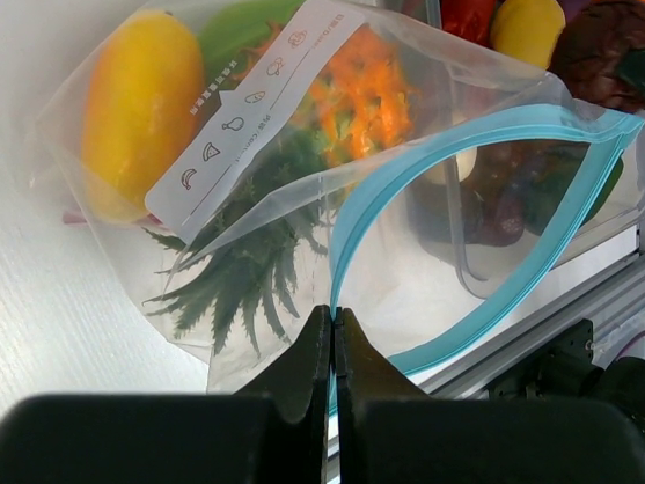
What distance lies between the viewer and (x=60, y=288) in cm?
29.1

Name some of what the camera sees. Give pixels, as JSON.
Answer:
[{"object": "bag", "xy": [261, 152]}]

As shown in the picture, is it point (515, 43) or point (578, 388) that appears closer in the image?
point (515, 43)

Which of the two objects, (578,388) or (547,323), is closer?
(578,388)

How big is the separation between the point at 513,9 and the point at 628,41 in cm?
14.5

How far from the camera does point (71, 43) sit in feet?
0.90

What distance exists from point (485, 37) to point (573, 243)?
0.665 feet

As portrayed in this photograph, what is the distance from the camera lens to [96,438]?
0.03 m

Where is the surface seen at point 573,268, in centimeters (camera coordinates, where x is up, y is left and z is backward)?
(-3.4, -32.7, -56.9)

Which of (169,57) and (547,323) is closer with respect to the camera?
(169,57)

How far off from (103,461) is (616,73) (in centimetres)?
30.0

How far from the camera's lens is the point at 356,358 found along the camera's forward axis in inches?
3.79

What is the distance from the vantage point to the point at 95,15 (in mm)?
280

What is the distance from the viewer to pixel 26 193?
275 mm

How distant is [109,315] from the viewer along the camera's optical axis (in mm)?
307

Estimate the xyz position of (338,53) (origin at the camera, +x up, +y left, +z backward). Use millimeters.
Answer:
(93, -8, -226)

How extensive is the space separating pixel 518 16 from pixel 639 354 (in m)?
0.60

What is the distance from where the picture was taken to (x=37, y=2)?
26.6 centimetres
